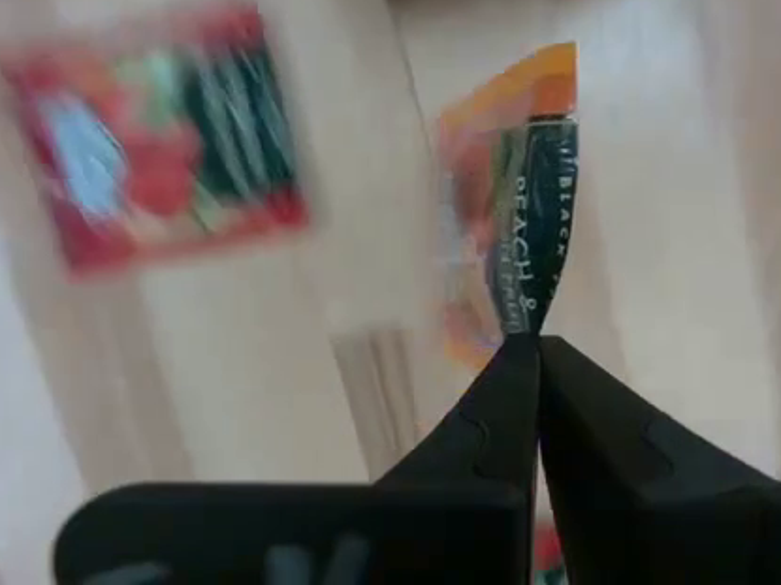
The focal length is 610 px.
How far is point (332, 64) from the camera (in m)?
0.177
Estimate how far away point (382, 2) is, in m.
0.175
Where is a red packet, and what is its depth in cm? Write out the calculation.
Position in the image: (149, 96)
Edge pixels: (37, 166), (283, 110)
Size in pixels = √((283 − 37)² + (166 − 110)²) = 252 px
Physical size ≈ 7.6 cm
Depth = focal length × physical size ÷ size in pixels = 610 × 7.6 ÷ 252 = 18.4 cm
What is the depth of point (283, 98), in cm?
17.8
